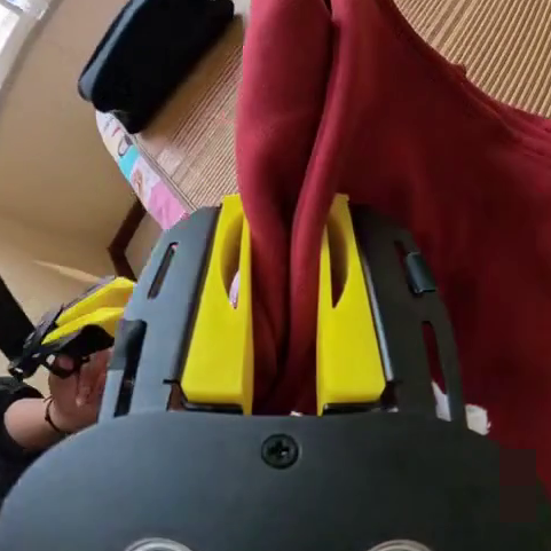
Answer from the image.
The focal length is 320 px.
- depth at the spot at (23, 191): 52.3in
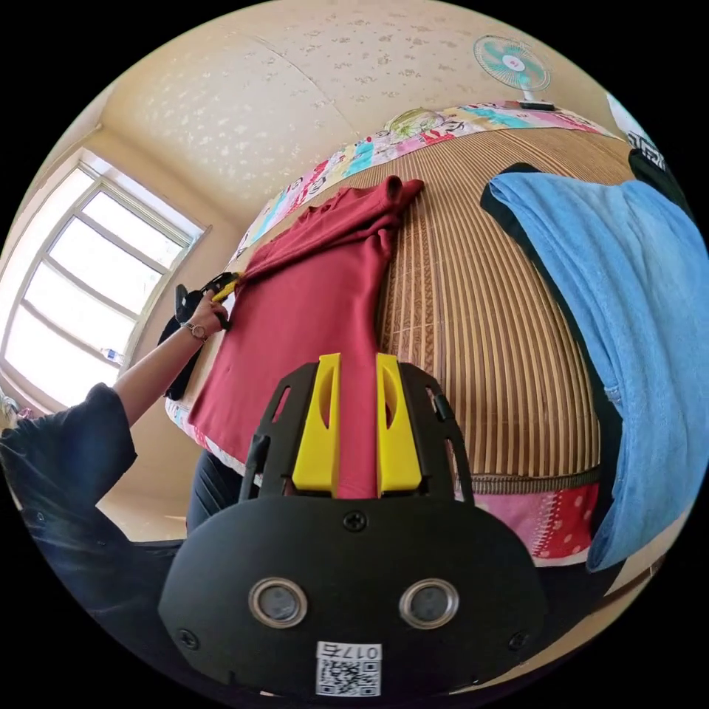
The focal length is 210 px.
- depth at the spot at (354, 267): 13.6in
